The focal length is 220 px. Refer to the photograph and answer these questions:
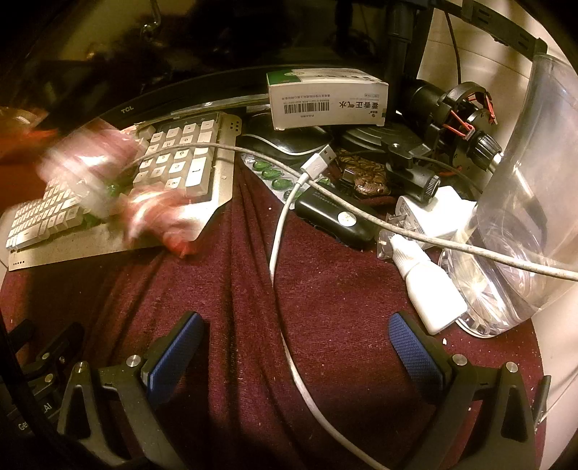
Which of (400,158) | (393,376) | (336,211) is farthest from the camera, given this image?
(336,211)

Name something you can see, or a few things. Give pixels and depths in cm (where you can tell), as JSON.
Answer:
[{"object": "white cable", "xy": [297, 379]}, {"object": "clear plastic container", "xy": [523, 223]}, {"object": "white plug", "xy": [430, 286], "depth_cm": 10.2}, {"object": "white medicine box", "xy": [325, 97], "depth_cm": 14.6}]

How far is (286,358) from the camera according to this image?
0.100 metres

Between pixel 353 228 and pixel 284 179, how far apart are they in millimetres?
72

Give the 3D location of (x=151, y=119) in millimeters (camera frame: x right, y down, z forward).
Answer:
(-169, -152, 190)

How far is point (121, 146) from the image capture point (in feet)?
0.465

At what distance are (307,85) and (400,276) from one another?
15.1 centimetres

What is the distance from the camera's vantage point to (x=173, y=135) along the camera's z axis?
6.81 inches

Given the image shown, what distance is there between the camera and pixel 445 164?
0.410 feet

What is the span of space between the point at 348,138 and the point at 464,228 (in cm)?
12.0

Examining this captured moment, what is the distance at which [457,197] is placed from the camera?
0.440ft

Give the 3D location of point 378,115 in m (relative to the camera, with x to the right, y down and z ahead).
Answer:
(0.073, -0.116, 0.159)

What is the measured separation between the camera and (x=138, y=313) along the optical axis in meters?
0.112

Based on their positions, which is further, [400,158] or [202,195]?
[202,195]

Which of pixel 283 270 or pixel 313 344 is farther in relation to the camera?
pixel 283 270

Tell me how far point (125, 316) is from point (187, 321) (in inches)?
2.42

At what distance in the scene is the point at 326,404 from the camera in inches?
3.41

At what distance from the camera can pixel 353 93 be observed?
0.144 meters
